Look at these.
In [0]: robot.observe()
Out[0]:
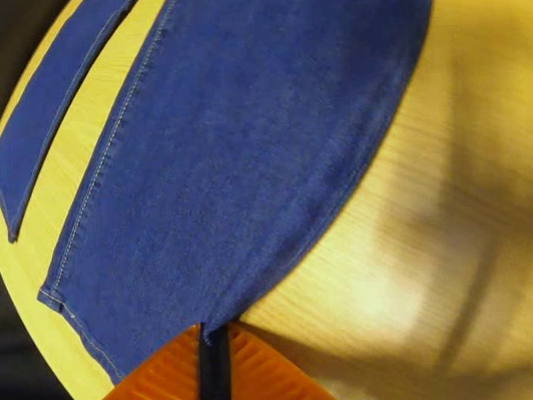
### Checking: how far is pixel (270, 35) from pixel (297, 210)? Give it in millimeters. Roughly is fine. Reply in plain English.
That's roughly 106 mm.

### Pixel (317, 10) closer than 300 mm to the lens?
yes

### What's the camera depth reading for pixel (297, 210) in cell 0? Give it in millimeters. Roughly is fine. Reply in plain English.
128 mm, roughly.

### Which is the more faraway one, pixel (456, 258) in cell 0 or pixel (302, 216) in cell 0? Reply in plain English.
Pixel (302, 216) in cell 0 sits farther back.

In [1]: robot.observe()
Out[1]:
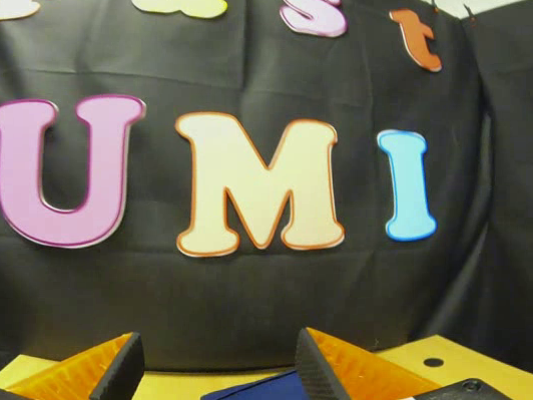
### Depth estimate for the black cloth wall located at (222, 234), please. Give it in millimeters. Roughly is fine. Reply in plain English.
I'd estimate 431 mm.

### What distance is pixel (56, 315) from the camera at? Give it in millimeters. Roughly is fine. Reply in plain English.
I'd say 360 mm.

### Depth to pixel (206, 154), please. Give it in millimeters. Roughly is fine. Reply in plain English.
Somewhere near 417 mm.

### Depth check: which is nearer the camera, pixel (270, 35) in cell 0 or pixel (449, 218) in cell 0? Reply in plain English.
That would be pixel (449, 218) in cell 0.

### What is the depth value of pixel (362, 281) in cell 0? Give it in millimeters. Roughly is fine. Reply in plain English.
I'd say 114 mm.

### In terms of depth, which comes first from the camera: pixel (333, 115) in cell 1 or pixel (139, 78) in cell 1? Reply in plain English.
Pixel (139, 78) in cell 1 sits closer.

